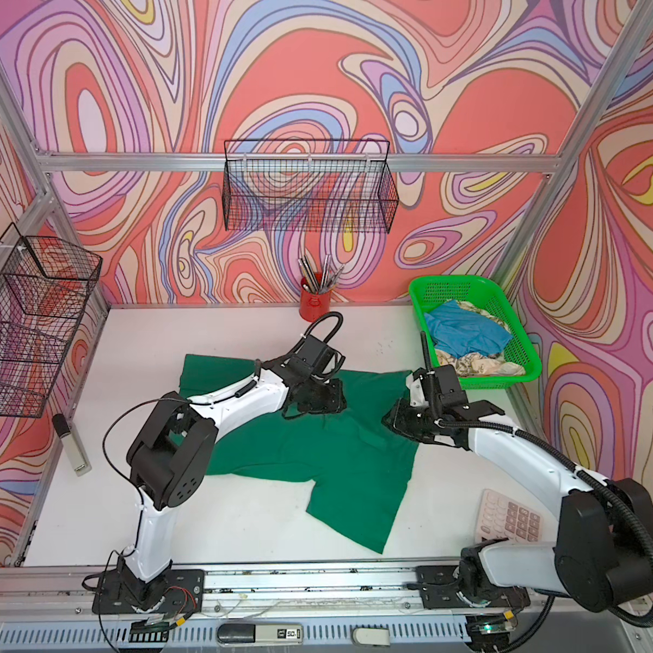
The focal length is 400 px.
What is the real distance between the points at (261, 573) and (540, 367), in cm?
81.6
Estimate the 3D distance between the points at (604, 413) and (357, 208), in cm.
72.0
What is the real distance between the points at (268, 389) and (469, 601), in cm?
54.3
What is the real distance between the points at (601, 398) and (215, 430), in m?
0.81
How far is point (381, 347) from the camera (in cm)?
114.2
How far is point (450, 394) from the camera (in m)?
0.70
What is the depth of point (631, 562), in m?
0.43
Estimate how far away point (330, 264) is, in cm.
116.1
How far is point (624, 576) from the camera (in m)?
0.42
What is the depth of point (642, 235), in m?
0.73
